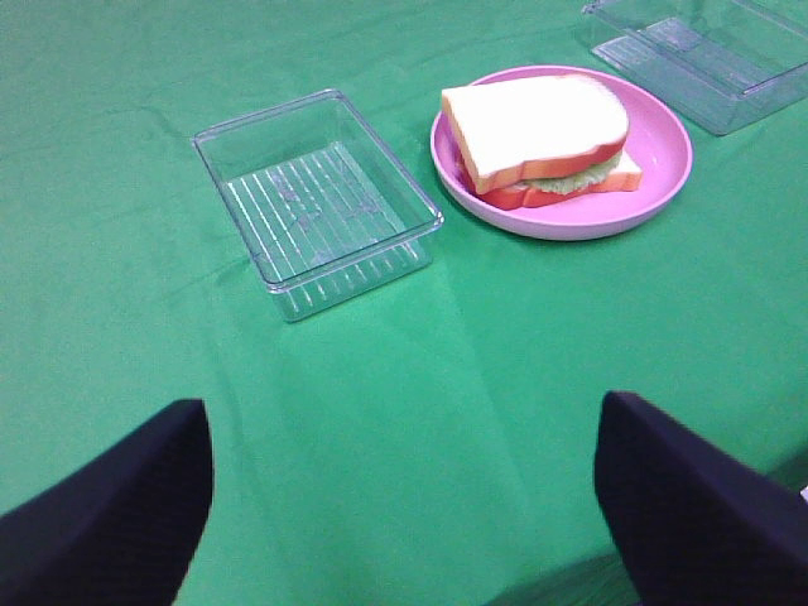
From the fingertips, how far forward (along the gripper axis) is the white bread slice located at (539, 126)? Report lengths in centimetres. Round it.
40
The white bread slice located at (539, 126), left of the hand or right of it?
right
